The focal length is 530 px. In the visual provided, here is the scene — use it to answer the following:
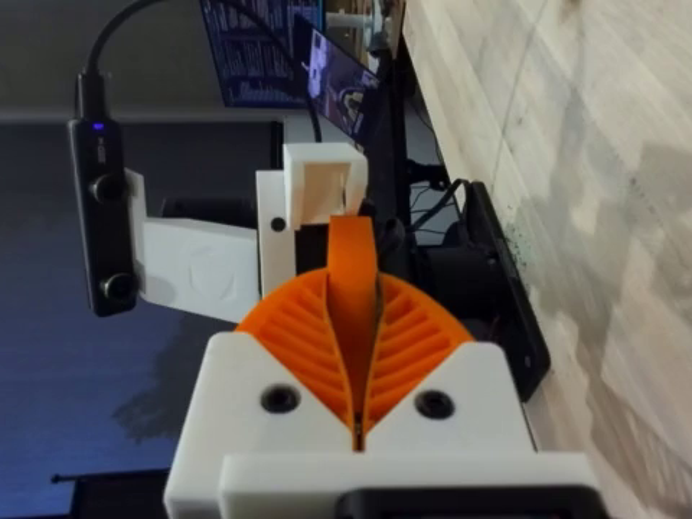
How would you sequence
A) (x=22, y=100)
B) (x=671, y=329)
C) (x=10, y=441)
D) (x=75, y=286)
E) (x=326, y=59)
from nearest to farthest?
(x=671, y=329) → (x=326, y=59) → (x=10, y=441) → (x=75, y=286) → (x=22, y=100)

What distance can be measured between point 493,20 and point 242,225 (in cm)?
29.4

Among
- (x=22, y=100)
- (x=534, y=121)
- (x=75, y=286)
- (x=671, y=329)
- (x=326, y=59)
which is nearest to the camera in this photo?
(x=671, y=329)

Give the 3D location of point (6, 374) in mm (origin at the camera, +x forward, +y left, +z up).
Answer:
(2161, 1389, -469)

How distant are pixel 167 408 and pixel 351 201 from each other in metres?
2.110

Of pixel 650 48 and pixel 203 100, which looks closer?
pixel 650 48

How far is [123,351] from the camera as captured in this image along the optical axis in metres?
2.249

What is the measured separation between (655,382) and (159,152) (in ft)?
9.698

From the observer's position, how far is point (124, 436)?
6.761ft

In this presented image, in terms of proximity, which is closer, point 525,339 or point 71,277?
point 525,339

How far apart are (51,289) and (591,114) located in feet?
8.385

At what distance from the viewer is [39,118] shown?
294.4 centimetres

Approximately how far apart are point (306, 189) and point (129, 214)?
0.139 metres

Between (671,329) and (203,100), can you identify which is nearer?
(671,329)

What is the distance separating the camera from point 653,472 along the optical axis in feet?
0.896

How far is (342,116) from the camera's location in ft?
3.502

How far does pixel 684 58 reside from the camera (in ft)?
0.790

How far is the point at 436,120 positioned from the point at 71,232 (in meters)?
2.399

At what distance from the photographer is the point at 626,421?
0.967 ft

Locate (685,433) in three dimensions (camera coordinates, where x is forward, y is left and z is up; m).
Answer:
(0.249, -0.160, -0.082)

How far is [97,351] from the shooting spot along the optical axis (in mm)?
2242

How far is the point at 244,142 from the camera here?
117.13 inches

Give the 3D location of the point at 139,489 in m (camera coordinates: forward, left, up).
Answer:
(1.620, 0.632, -0.704)
